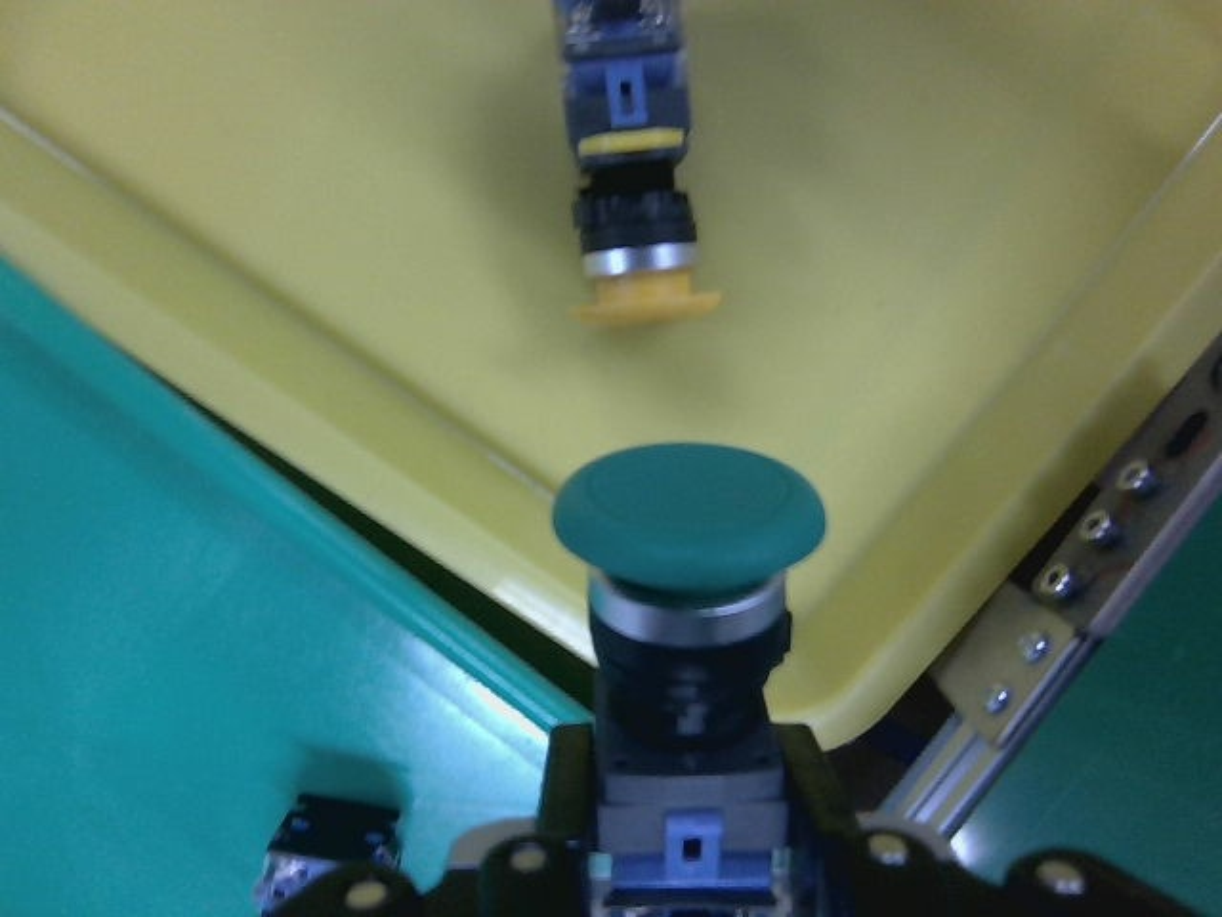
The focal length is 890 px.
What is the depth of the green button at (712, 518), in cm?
13.2
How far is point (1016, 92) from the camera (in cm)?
23.3
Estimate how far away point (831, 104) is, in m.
0.233
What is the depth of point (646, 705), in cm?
13.2
